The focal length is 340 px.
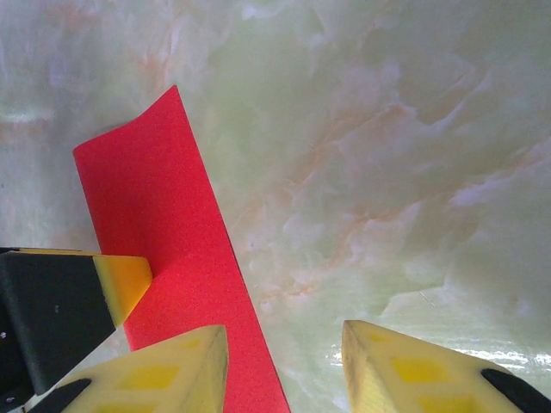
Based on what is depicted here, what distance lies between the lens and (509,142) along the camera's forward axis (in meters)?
0.094

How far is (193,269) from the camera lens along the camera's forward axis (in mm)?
184

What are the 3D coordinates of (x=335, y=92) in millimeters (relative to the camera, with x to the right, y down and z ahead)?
(21, -42, 122)

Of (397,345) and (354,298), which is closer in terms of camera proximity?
(397,345)

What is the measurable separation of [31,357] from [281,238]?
0.366ft

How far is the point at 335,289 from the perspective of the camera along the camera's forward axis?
0.135 meters

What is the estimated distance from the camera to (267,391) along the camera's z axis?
0.545 ft

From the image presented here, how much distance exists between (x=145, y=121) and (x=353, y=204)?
13.0 centimetres

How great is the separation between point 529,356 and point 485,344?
0.43 inches

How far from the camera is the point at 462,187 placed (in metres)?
0.103

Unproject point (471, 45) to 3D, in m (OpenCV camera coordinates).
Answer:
(0.056, -0.047, 0.096)

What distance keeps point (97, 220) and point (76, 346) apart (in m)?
0.115

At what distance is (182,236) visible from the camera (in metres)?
0.185

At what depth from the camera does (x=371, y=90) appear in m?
0.114

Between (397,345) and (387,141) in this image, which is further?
(387,141)

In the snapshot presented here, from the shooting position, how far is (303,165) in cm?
13.4

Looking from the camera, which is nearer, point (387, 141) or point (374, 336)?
point (374, 336)

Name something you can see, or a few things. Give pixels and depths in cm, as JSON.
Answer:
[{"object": "paper", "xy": [164, 224], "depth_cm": 19.2}]
